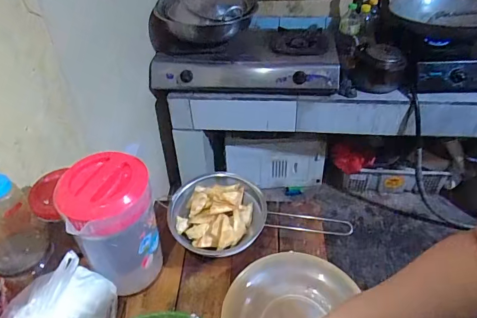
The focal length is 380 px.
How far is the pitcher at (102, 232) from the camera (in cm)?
59.4
